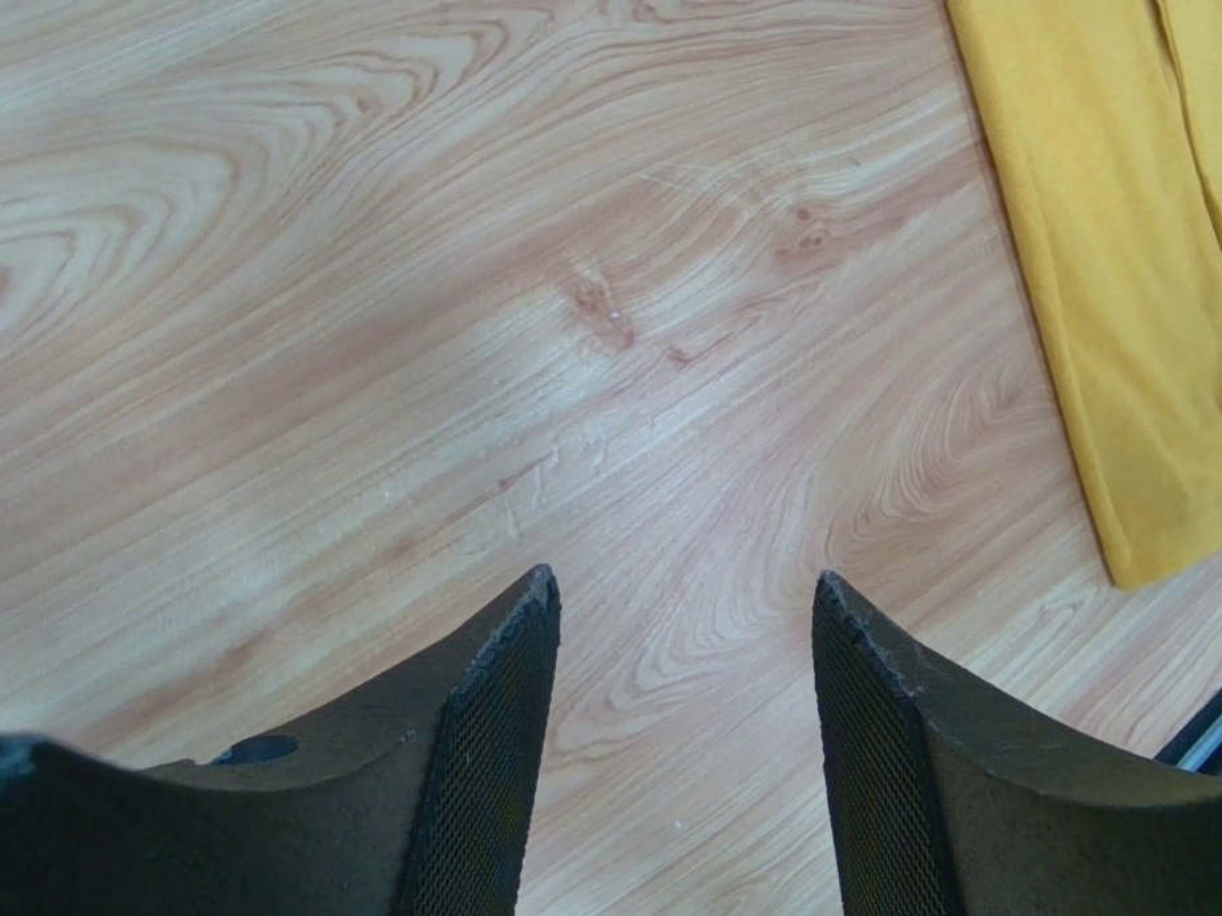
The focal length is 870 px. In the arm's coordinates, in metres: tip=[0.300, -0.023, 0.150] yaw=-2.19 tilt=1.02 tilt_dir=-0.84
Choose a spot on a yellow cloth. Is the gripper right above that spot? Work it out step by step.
Yellow cloth: pixel (1150, 104)
Going straight down, the gripper lands at: (538, 586)
Error right in the image ≈ 0.277 m
Error up in the image ≈ 0.225 m
Image right, in the arm's axes = (cos(yaw), sin(yaw)) = (cos(-2.19), sin(-2.19)) = (-0.580, -0.814)
Image up, in the arm's axes = (-sin(yaw), cos(yaw)) = (0.814, -0.580)
Move = error right × image right + error up × image up = 0.277 × (-0.580, -0.814) + 0.225 × (0.814, -0.580) = (0.022, -0.356) m
New position = tip + move = (0.300, -0.023) + (0.022, -0.356) = (0.322, -0.379) m
Distance to move = √(0.022² + (-0.356)²) = 0.357 m
Lined up (within 0.02 m)? 0.357 ≥ 0.02, so no
